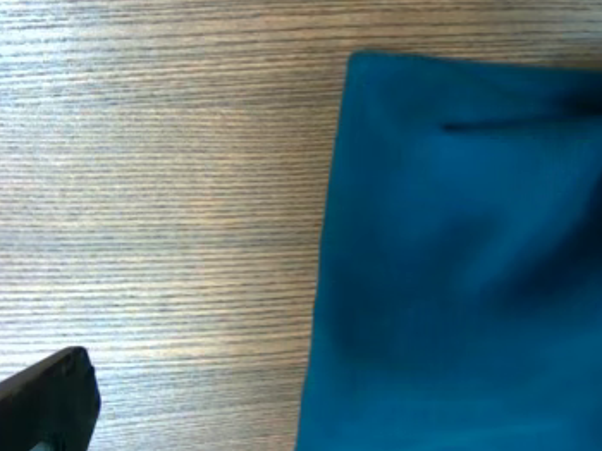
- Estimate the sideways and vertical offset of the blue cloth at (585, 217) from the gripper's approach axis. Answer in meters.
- 0.083 meters right and 0.035 meters down.
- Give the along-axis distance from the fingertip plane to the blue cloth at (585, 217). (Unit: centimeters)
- Approx. 11.4 centimeters.
